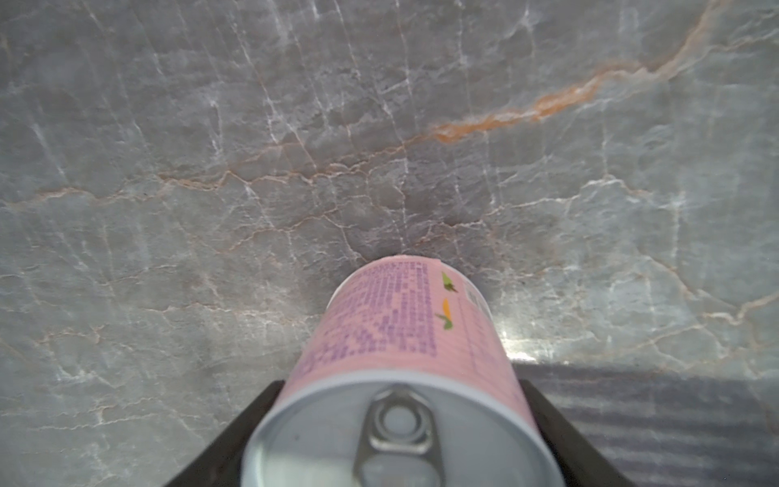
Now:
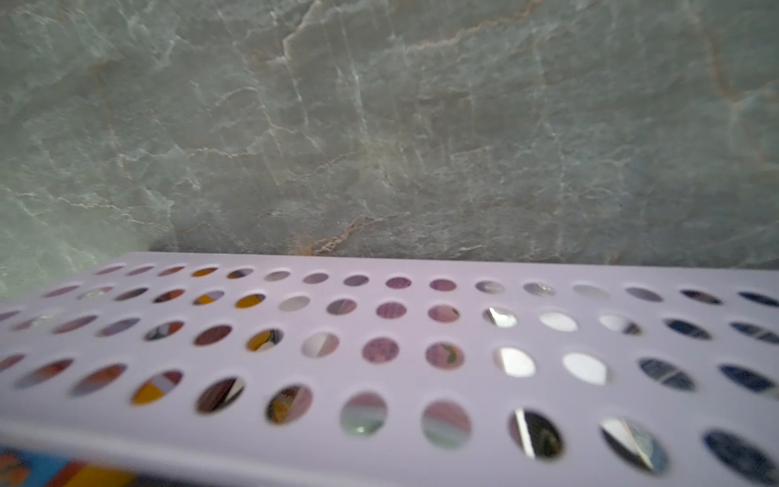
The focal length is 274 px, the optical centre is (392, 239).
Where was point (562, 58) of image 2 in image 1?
[666, 399]
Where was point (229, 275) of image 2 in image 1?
out of view
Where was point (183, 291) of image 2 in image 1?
out of view
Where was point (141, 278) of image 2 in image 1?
out of view
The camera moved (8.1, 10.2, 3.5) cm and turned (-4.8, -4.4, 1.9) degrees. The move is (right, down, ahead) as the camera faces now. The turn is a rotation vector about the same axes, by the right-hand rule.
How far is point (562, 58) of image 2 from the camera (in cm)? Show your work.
In image 1: (666, 399)
Lens distortion: small, but non-square pixels can throw off triangulation
Depth by eye ≈ 8.1 cm
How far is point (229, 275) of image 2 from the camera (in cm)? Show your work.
In image 1: out of view, so can't triangulate
Depth by eye ≈ 10.2 cm
